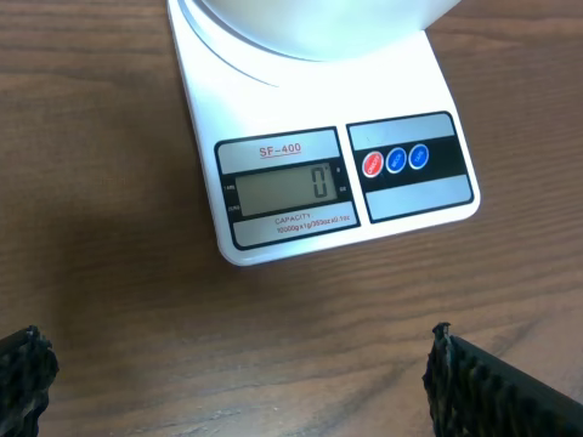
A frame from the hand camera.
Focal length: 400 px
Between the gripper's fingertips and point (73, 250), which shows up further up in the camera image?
point (73, 250)
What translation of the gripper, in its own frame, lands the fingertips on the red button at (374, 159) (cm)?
7.1 centimetres to the right, 0.7 centimetres up, 13.5 centimetres forward
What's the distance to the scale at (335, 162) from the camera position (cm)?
about 20.8 centimetres
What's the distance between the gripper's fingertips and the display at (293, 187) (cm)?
about 12.0 centimetres
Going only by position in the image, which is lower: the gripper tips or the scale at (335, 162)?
the gripper tips
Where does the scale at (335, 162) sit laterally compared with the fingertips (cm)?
4.9 centimetres to the right
